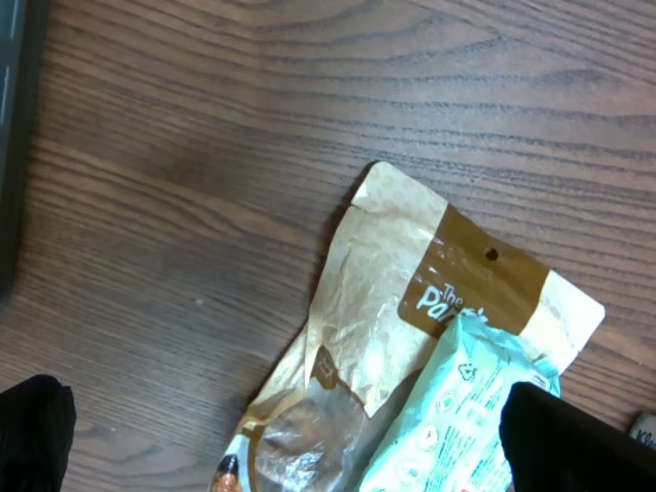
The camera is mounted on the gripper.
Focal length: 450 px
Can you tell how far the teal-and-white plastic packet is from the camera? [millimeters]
214
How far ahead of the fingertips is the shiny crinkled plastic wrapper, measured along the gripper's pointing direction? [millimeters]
121
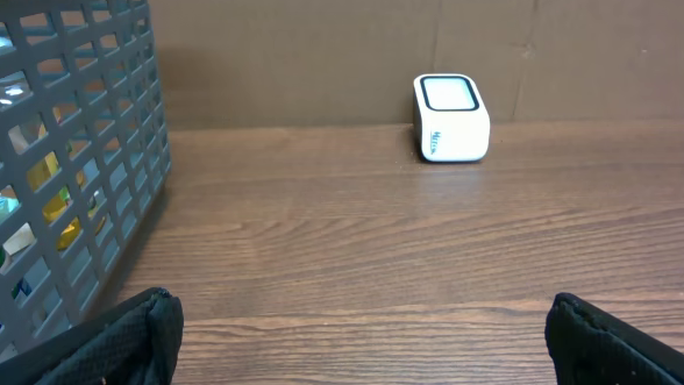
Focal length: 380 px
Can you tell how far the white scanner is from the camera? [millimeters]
486
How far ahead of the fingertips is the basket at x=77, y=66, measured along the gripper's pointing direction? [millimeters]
171
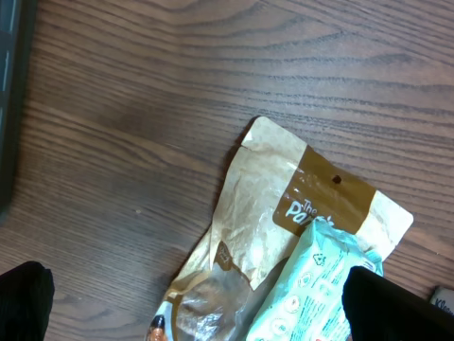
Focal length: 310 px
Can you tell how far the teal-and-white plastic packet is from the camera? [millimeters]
214
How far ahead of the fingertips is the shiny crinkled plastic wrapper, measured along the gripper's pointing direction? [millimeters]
121
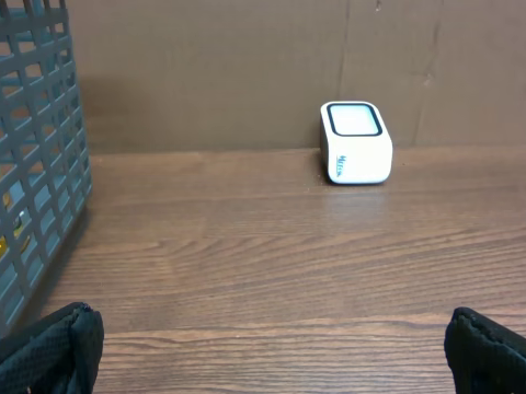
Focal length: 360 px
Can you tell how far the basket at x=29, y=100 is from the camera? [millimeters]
267
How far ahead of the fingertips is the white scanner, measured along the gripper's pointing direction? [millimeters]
399
